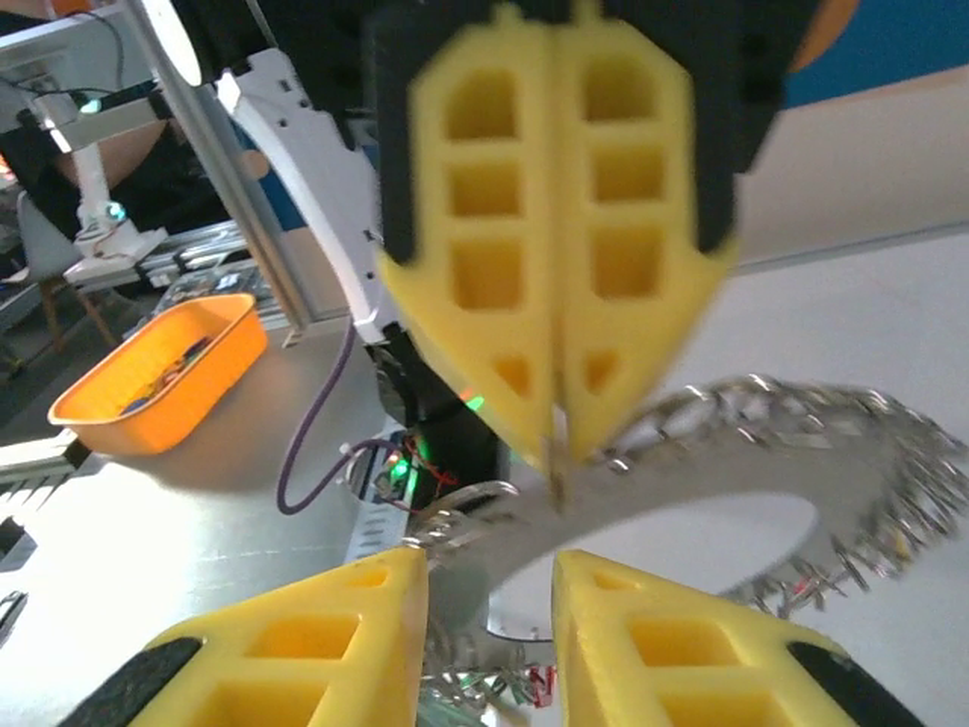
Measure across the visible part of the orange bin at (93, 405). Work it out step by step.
Real size ≈ 23.7 cm
Edge pixels: (88, 445), (255, 305)
Apparent size = √((255 − 88)² + (445 − 305)²) = 218 px
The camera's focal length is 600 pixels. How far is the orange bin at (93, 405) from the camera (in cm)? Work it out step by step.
Distance = focal length × real size ÷ apparent size = 600 × 23.7 ÷ 218 = 65.2 cm
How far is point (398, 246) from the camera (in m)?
0.084
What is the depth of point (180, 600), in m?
0.468
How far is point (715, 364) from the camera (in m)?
0.526
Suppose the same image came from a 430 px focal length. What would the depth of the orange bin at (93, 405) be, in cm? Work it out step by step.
Distance = focal length × real size ÷ apparent size = 430 × 23.7 ÷ 218 = 46.7 cm
